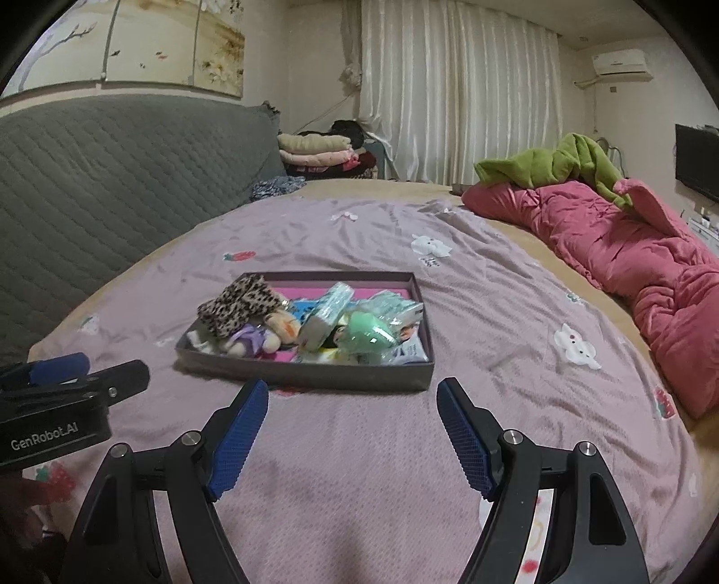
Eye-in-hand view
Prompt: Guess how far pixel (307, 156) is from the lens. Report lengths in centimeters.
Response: 169.3 centimeters from the camera.

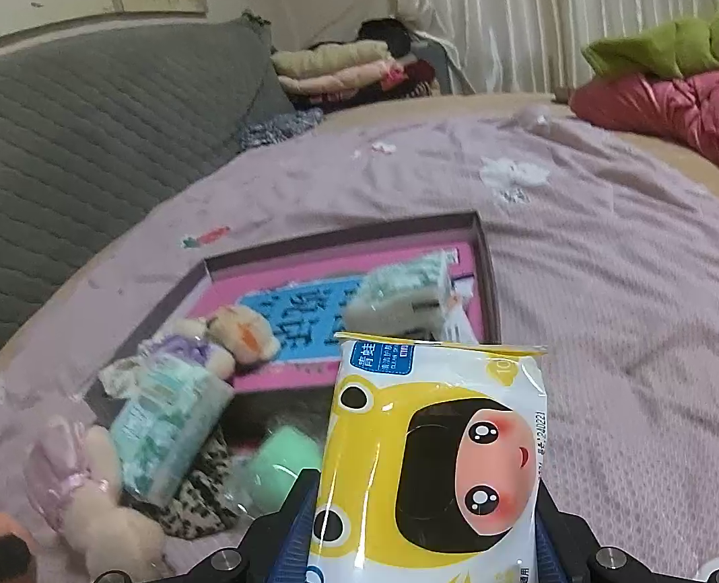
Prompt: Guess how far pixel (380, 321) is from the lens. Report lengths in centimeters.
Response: 21.7 centimeters from the camera.

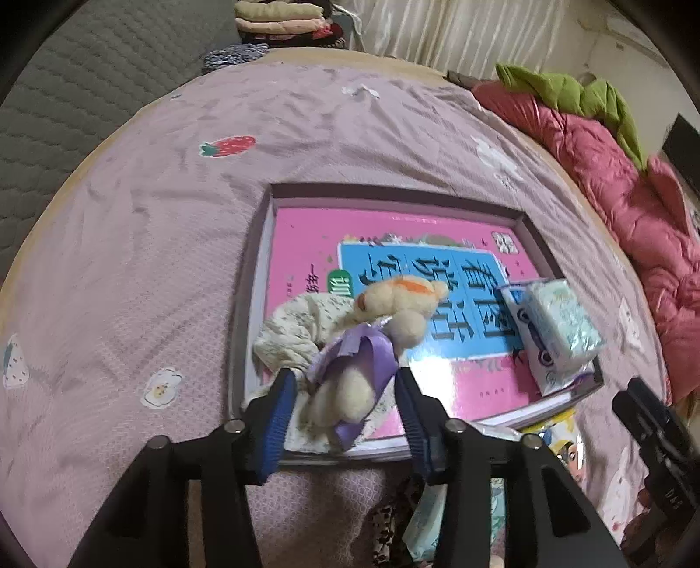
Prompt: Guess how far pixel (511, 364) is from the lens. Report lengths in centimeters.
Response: 19.2 centimeters from the camera.

